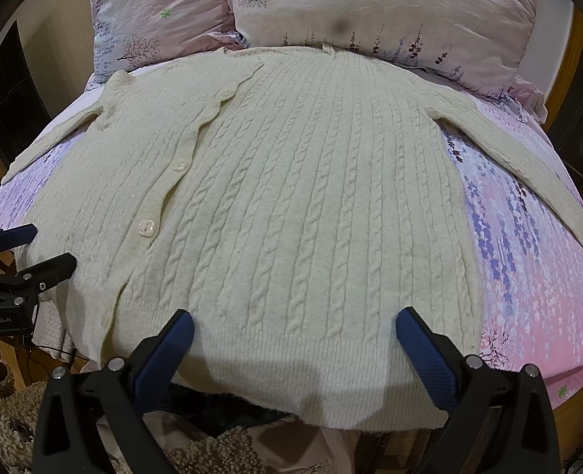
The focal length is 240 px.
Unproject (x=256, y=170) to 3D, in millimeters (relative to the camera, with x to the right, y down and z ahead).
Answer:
(-22, -43, 151)

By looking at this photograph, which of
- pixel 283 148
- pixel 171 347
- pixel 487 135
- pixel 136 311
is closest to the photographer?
pixel 171 347

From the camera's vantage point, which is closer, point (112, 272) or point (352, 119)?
point (112, 272)

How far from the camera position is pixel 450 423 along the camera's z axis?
37mm

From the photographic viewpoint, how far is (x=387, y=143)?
16.9cm

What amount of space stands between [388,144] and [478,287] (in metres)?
0.122

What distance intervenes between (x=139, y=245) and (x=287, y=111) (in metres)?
0.159

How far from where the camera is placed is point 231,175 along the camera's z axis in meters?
0.149

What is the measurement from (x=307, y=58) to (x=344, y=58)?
0.057 meters

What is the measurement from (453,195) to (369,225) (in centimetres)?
7.5

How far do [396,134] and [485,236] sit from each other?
110mm

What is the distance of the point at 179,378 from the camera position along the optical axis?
0.304 ft

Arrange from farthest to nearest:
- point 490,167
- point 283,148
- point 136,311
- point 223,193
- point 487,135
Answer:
1. point 487,135
2. point 490,167
3. point 283,148
4. point 223,193
5. point 136,311

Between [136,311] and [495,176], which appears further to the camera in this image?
[495,176]

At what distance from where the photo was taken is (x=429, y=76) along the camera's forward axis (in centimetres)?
31.5

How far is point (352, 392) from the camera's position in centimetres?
8.5

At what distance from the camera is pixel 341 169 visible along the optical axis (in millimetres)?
151

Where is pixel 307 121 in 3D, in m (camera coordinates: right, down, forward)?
(0.013, -0.095, 0.185)

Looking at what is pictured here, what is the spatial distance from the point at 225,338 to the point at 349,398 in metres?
0.060

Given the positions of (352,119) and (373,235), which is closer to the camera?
(373,235)

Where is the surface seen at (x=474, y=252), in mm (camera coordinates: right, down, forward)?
(109, 8, 115)

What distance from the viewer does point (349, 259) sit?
0.117m

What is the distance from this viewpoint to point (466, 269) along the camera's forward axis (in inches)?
4.30
